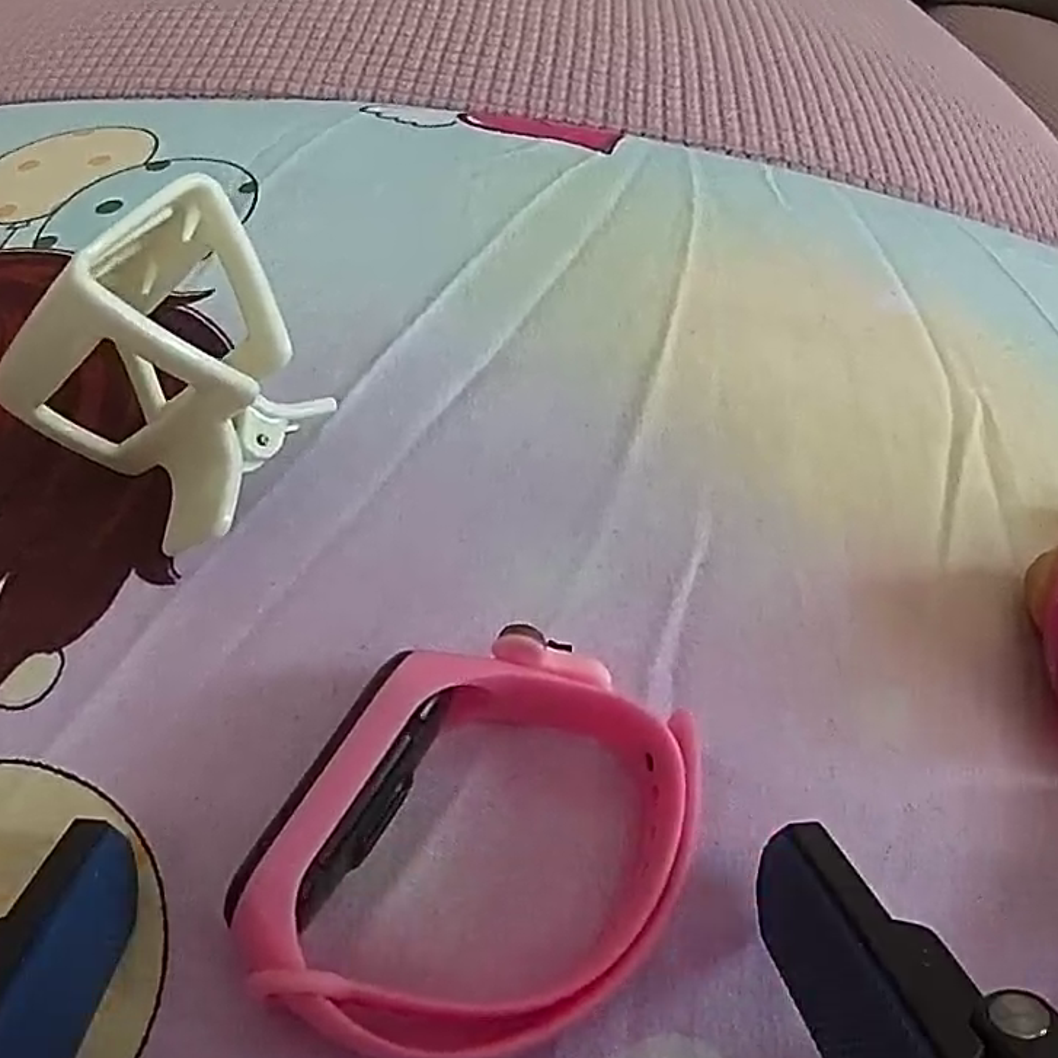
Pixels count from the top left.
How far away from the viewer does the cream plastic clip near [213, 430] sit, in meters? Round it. 0.13 m
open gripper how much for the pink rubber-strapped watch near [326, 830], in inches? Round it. 2 in
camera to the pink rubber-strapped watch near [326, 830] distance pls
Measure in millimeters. 106 mm
